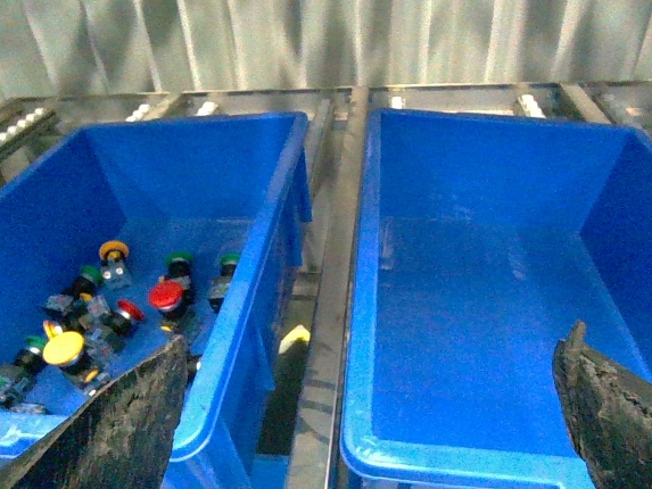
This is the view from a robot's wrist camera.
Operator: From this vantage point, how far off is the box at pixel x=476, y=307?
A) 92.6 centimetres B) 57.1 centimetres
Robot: B) 57.1 centimetres
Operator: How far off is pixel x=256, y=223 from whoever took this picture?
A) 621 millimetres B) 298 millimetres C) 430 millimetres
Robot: C) 430 millimetres
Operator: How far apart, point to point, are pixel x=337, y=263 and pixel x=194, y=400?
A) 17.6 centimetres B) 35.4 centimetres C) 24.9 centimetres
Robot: B) 35.4 centimetres
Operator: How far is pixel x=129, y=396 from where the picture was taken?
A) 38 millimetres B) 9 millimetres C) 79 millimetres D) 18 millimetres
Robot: C) 79 millimetres
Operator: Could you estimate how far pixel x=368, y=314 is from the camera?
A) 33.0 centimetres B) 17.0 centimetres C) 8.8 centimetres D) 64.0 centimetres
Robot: A) 33.0 centimetres
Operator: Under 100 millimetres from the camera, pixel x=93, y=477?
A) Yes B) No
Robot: A) Yes
